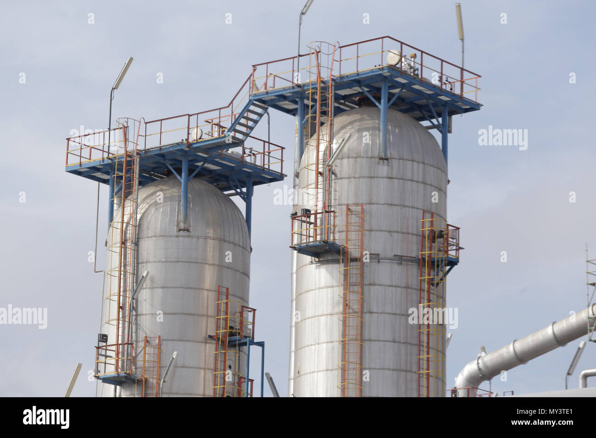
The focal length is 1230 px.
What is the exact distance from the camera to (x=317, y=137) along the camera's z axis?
1989 inches

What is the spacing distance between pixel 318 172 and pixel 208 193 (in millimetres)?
10296

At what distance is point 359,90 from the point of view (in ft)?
171

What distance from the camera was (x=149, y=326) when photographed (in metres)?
56.2

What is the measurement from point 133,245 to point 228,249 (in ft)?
14.7

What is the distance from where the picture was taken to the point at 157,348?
55.8m

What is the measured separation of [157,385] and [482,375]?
19.5 meters

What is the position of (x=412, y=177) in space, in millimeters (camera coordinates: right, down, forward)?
(4763, -1702, 50844)

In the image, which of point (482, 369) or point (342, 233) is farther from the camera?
point (482, 369)

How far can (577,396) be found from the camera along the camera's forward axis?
37844mm

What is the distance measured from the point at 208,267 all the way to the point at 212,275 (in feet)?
1.36

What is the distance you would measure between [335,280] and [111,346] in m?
12.5

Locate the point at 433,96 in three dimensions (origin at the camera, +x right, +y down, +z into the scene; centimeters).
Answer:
(583, -526, 5256)

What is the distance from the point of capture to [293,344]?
5481 cm

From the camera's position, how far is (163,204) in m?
58.4

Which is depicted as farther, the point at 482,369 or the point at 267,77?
the point at 482,369

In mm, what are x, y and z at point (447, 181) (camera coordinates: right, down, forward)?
(6444, -1613, 52938)

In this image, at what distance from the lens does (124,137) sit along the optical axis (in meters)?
59.4

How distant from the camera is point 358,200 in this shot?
50.1 meters

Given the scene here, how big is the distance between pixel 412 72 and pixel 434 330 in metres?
11.0
